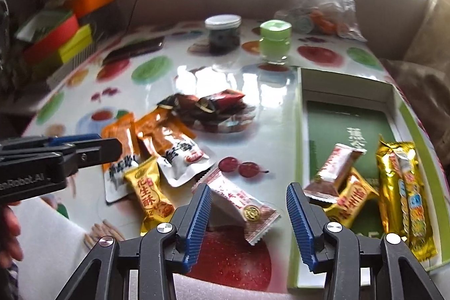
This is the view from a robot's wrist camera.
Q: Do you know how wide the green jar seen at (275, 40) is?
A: 0.052 meters.
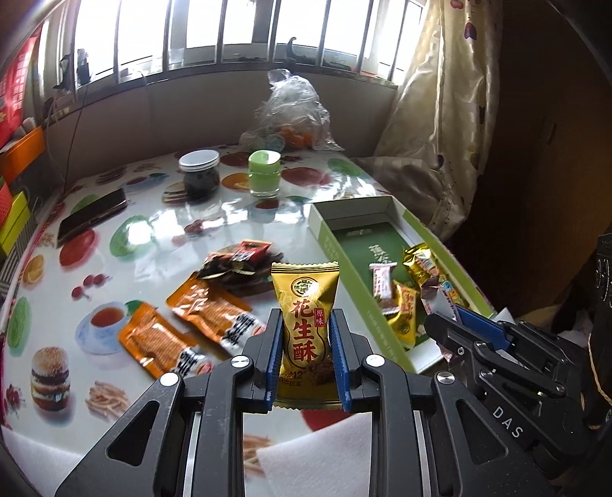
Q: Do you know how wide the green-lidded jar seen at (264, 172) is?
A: 0.051 meters.
